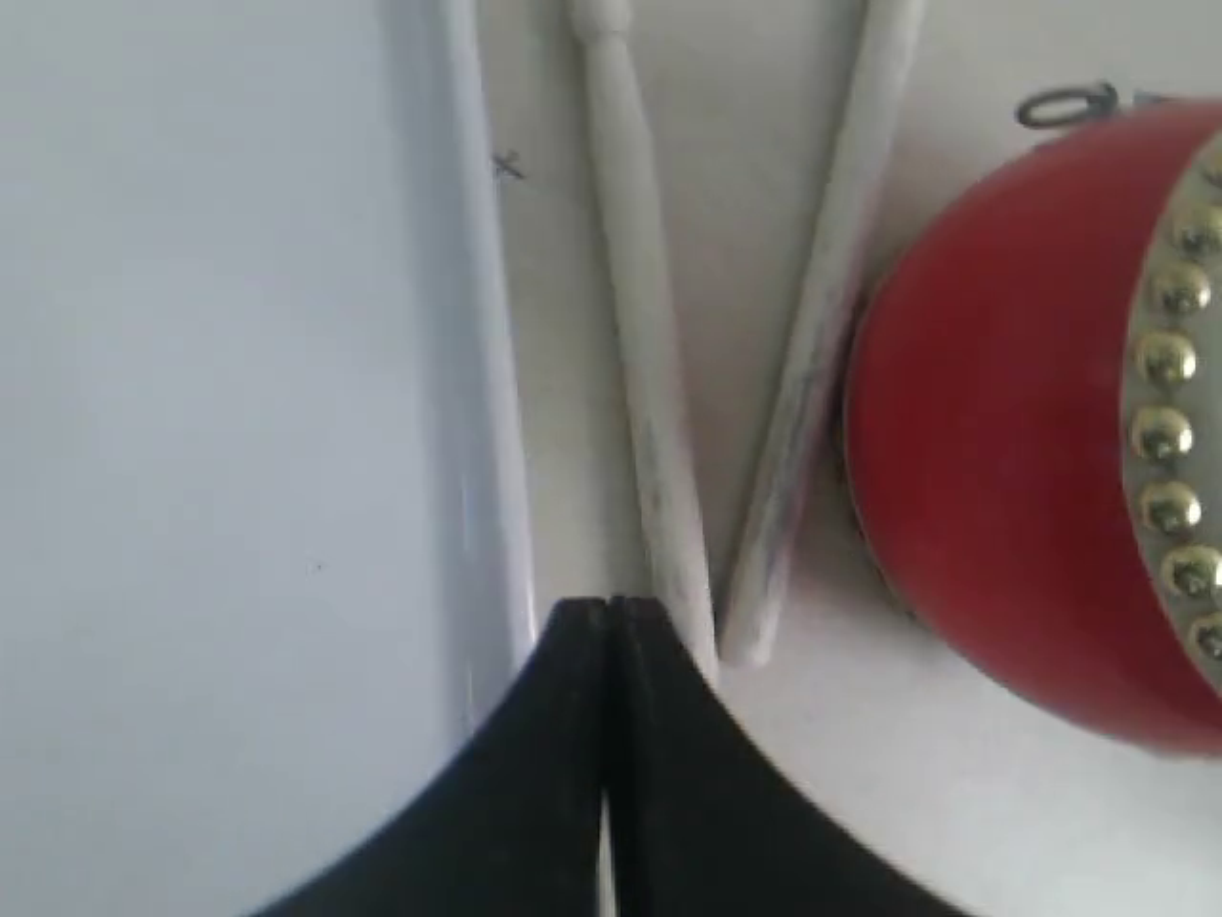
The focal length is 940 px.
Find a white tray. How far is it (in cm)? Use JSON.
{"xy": [264, 562], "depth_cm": 20.1}
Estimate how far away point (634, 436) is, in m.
0.23
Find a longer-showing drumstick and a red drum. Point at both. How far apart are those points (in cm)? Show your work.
Longer-showing drumstick: pixel (621, 142), depth ≈ 23.1 cm
Red drum: pixel (1033, 409), depth ≈ 17.7 cm
Gap across the image ≈ 10.1 cm
Depth gap = 23.1 - 17.7 = 5.4 cm
Total distance = √(gap across the image² + depth gap²) = √(10.1² + 5.4²) = 11.5 cm
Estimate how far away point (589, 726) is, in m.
0.09
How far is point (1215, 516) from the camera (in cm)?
15.3
